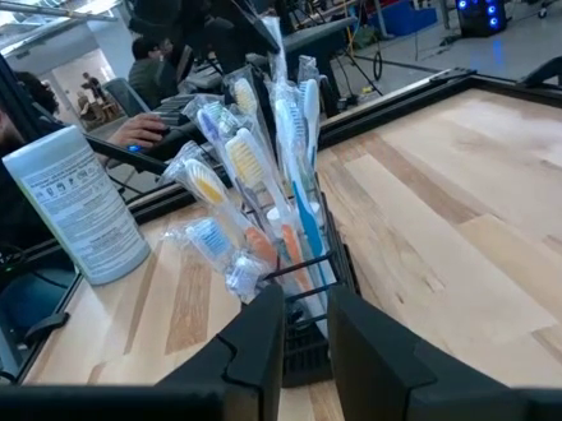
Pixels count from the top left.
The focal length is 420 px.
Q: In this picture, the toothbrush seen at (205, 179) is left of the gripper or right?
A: Left
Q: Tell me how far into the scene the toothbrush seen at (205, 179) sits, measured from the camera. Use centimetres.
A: 22.8 centimetres
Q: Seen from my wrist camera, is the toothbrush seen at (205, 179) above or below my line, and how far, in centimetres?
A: 0.3 centimetres up
